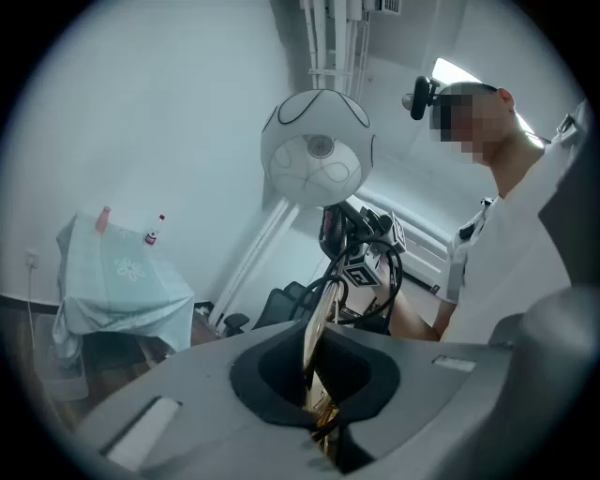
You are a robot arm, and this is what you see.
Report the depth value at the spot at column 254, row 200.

166.6 cm

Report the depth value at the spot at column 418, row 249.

152.6 cm

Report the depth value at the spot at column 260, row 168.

146.9 cm

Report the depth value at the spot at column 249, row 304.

150.8 cm

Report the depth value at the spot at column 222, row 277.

167.8 cm

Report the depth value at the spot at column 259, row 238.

155.9 cm

